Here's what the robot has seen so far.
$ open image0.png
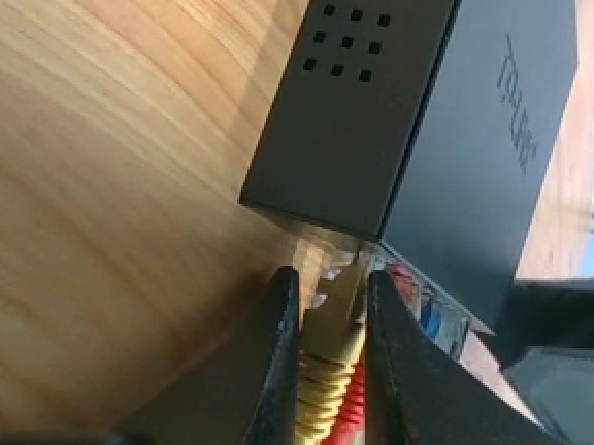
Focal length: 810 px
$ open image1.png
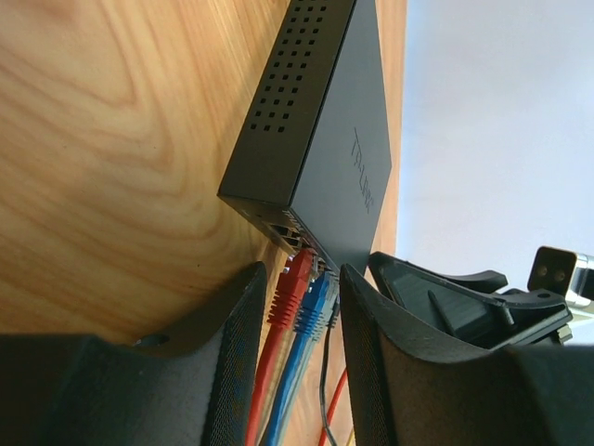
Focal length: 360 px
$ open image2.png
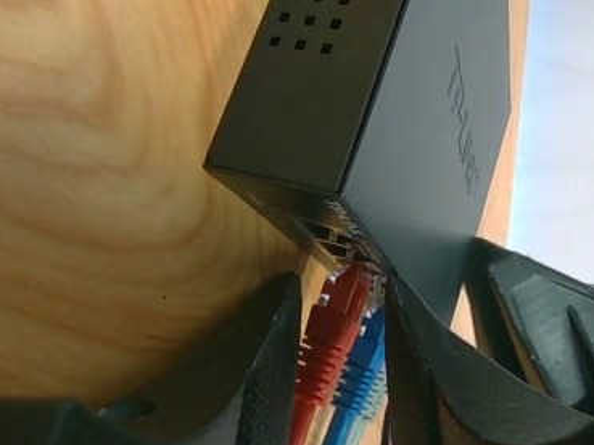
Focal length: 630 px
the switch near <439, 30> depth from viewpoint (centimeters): 12.7
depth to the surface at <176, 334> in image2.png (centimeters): 11.2
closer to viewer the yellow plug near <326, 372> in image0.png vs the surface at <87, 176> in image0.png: surface at <87, 176> in image0.png
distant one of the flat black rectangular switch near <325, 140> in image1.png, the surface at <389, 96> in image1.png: surface at <389, 96> in image1.png
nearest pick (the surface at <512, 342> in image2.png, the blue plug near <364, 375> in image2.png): blue plug near <364, 375> in image2.png
